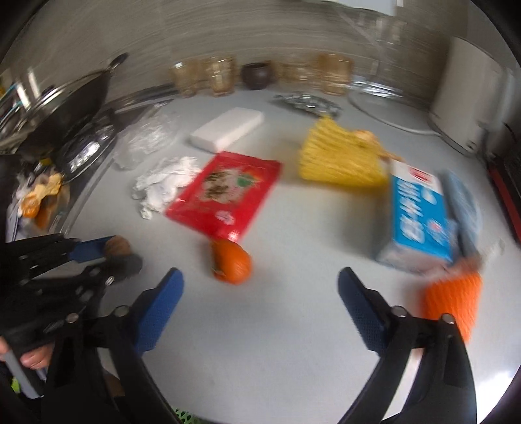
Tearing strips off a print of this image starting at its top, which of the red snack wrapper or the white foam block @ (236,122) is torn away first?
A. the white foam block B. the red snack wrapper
A
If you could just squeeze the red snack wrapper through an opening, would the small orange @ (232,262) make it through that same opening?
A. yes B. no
A
